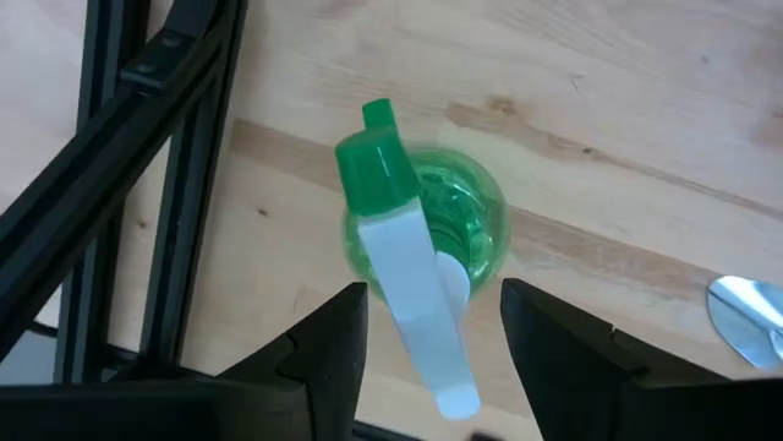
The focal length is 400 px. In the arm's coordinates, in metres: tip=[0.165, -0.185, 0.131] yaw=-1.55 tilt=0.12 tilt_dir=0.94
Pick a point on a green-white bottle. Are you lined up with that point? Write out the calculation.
Green-white bottle: pixel (436, 268)
Spot straight below the gripper: (431, 293)
Gap right in the picture ≈ 0.000 m
Gap up in the picture ≈ 0.014 m
Picture right, in the arm's axes = (cos(yaw), sin(yaw)) = (cos(-1.55), sin(-1.55)) = (0.021, -1.000)
Picture up, in the arm's axes = (-sin(yaw), cos(yaw)) = (1.000, 0.021)
Move = gap right · picture right + gap up · picture up = 0.000 · (0.021, -1.000) + 0.014 · (1.000, 0.021) = (0.014, 0.000) m
New position = tip + move = (0.165, -0.185) + (0.014, 0.000) = (0.179, -0.185) m
Distance to move = √(0.014² + 0.000²) = 0.014 m
Lined up (within 0.02 m)? 0.014 < 0.02, so yes
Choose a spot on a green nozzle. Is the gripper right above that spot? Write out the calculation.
Green nozzle: pixel (379, 178)
Spot straight below the gripper: (431, 293)
Gap right in the picture ≈ -0.011 m
Gap up in the picture ≈ 0.036 m
Picture right, in the arm's axes = (cos(yaw), sin(yaw)) = (cos(-1.55), sin(-1.55)) = (0.021, -1.000)
Picture up, in the arm's axes = (-sin(yaw), cos(yaw)) = (1.000, 0.021)
Move = gap right · picture right + gap up · picture up = -0.011 · (0.021, -1.000) + 0.036 · (1.000, 0.021) = (0.036, 0.012) m
New position = tip + move = (0.165, -0.185) + (0.036, 0.012) = (0.201, -0.173) m
Distance to move = √(0.036² + 0.012²) = 0.038 m
Lined up (within 0.02 m)? 0.038 ≥ 0.02, so no
